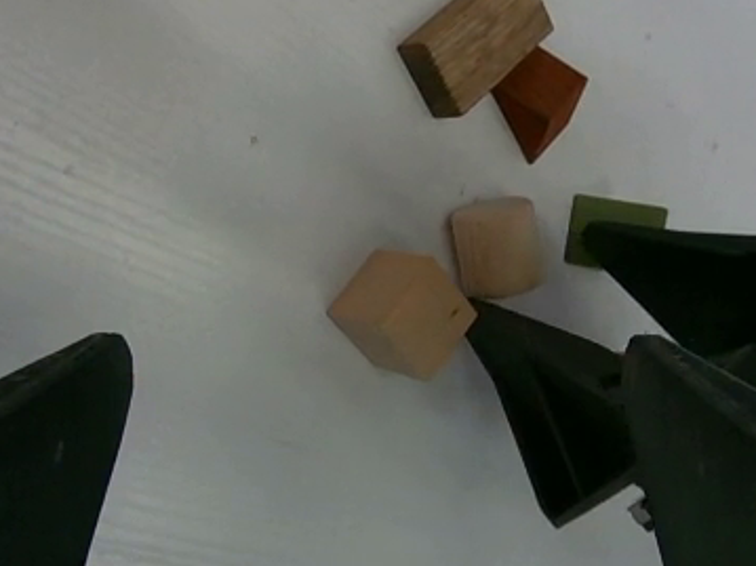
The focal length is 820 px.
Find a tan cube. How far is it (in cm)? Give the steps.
Location: (403, 312)
Edges: (360, 267), (449, 356)
Apparent size = √((449 - 360)² + (356 - 267)²) = 126 px
Real size ≈ 4.1 cm
Distance from the camera = focal length × real size / apparent size = 820 × 4.1 / 126 = 26.7 cm
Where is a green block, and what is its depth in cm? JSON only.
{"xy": [590, 209], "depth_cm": 33.9}
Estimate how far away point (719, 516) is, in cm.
10.6
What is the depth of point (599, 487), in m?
0.261
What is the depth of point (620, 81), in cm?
35.3
